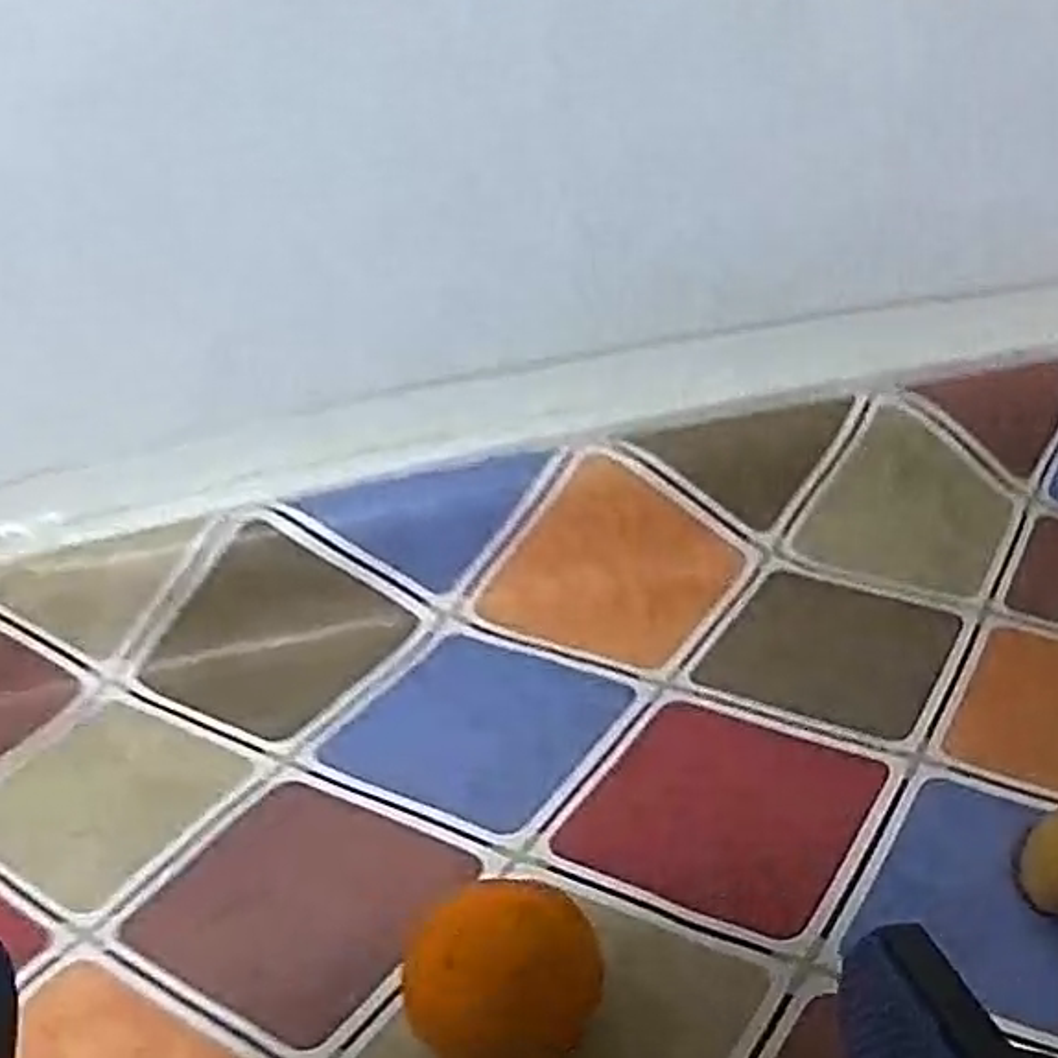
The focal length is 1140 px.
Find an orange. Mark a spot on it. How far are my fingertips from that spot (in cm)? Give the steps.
Where the fingertips would meet: pixel (424, 921), depth ≈ 13.1 cm
Orange: pixel (505, 957), depth ≈ 20.8 cm
Forward = object depth - fingertip depth = 20.8 - 13.1 = 7.7 cm
Right of the fingertips ≈ 1.5 cm
Down from the fingertips ≈ 2.8 cm
Straight-line distance = √(forward² + right² + down²) = √(7.7² + 1.5² + 2.8²) = 8.3 cm
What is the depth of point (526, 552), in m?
0.356
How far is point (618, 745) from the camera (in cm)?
30.2
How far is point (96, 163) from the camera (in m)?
0.302
